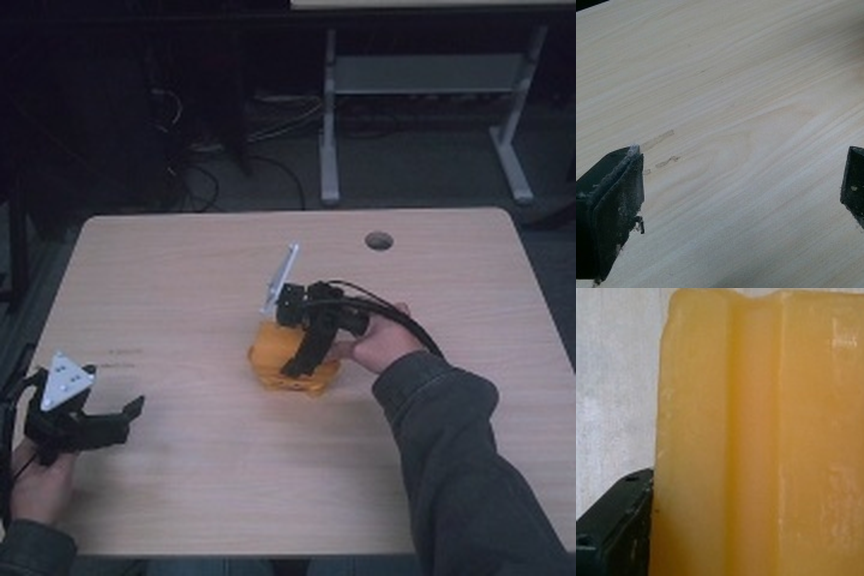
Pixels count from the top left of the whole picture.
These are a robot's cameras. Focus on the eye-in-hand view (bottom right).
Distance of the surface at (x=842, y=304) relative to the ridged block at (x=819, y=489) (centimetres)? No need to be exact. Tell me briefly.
The distance from the ridged block at (x=819, y=489) to the surface at (x=842, y=304) is 4 cm.
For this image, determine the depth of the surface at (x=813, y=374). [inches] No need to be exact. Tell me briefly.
The surface at (x=813, y=374) has a depth from the camera of 3 in.
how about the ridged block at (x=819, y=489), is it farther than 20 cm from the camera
no
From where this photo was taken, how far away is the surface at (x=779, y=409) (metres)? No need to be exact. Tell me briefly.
Seen from the camera, the surface at (x=779, y=409) lies at a depth of 0.08 m.
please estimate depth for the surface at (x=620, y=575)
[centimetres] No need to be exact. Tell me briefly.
The surface at (x=620, y=575) is at a depth of 7 cm.
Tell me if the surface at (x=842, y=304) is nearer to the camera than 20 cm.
yes
